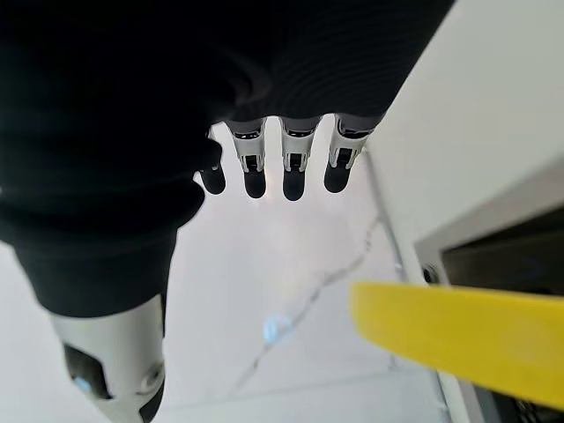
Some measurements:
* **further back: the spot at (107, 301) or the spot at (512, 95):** the spot at (512, 95)
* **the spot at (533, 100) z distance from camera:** 204 millimeters
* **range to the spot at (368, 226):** 503 millimeters
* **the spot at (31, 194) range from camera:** 48 millimeters
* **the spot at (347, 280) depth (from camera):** 481 millimeters
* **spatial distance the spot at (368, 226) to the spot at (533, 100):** 315 millimeters
